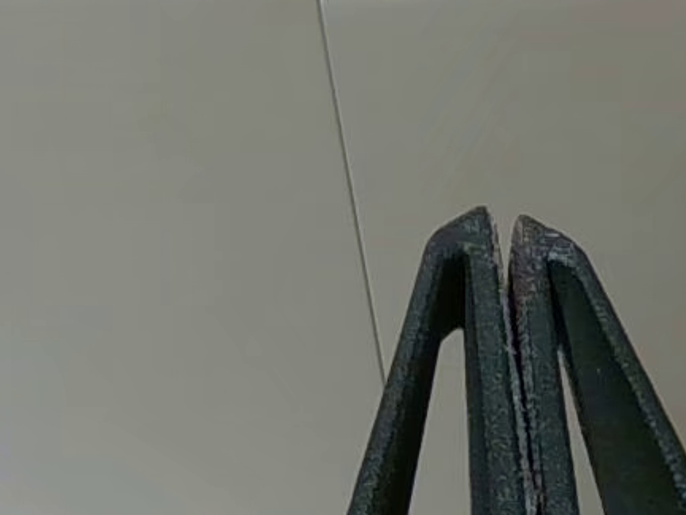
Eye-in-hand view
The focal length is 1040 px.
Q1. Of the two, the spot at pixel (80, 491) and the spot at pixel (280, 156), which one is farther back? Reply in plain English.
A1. The spot at pixel (80, 491) is more distant.

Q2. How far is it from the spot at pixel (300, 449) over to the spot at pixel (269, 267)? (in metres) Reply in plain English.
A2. About 0.106m apart.

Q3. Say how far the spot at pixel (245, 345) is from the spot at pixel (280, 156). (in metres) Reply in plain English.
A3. I get 0.094m.

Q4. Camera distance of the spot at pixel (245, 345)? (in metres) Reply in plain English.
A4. Roughly 0.393m.

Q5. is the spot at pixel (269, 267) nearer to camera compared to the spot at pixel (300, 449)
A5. Yes.

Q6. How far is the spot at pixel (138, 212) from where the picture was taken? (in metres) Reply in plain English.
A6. Depth: 0.351m.

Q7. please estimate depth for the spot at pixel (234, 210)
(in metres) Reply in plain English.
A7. About 0.345m from the camera.

